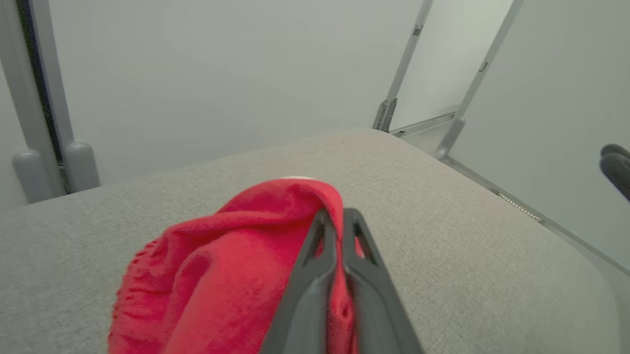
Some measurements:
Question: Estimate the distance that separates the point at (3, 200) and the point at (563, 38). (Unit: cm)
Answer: 119.5 centimeters.

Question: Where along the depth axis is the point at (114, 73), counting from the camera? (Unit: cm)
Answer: 53.8 centimeters.

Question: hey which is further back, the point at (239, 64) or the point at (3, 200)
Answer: The point at (239, 64).

